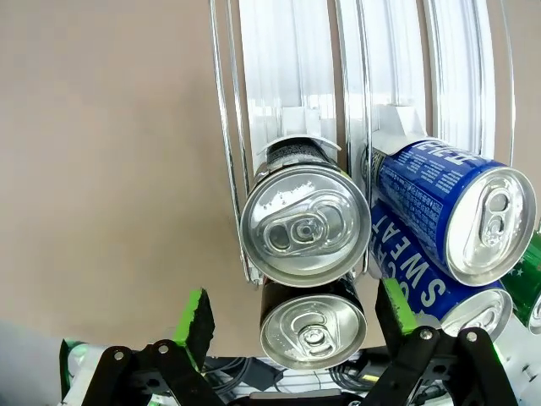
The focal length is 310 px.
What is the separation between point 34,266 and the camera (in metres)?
0.281

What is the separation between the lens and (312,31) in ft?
0.645

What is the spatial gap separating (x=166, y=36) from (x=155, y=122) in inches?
2.73

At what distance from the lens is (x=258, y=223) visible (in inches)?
4.77

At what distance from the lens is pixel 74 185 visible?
0.246 m

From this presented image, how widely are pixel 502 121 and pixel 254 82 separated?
22.5cm

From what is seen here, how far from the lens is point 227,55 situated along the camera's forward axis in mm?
208

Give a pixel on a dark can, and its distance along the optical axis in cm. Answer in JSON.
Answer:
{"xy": [313, 321], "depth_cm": 13.5}

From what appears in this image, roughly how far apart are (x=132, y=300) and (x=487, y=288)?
0.306 metres

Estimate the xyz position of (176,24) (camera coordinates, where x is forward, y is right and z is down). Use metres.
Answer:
(0.200, -0.073, -0.141)

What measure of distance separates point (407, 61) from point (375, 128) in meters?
0.061

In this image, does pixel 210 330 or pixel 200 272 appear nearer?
pixel 210 330

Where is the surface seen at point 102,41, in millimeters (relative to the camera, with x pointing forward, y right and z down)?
(202, -140, -138)

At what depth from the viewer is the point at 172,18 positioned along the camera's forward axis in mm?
198

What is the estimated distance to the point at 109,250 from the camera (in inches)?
10.55

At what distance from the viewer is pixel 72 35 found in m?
0.199

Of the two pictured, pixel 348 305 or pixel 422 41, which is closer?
pixel 348 305

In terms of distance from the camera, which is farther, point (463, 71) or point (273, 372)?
point (273, 372)
